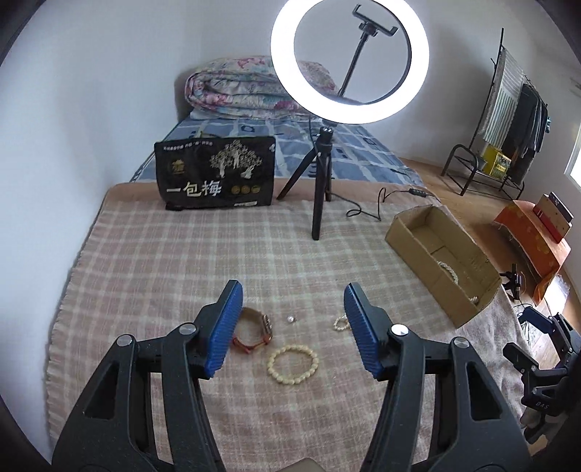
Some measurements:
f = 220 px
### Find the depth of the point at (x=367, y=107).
~31.4 centimetres

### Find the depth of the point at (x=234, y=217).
~42.9 centimetres

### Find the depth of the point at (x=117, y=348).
~5.6 centimetres

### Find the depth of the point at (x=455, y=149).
~151.0 centimetres

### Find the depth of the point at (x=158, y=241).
~35.1 centimetres

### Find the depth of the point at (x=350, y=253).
~39.8 centimetres

